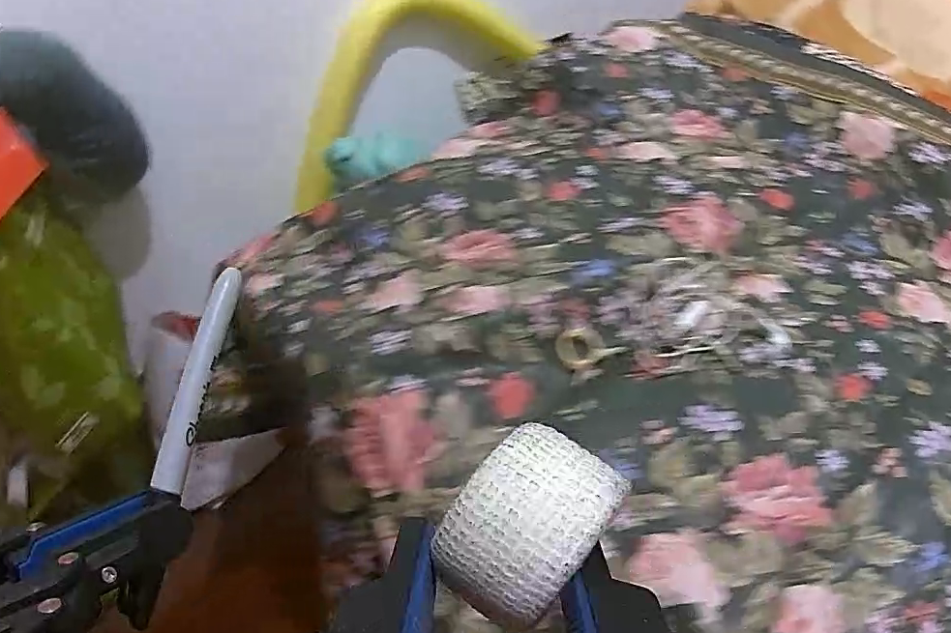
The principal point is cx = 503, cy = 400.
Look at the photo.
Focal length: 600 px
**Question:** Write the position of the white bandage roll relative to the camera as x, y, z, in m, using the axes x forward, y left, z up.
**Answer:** (0.102, -0.009, -0.019)

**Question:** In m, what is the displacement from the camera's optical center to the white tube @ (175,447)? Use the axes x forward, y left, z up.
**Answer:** (0.183, 0.106, -0.019)

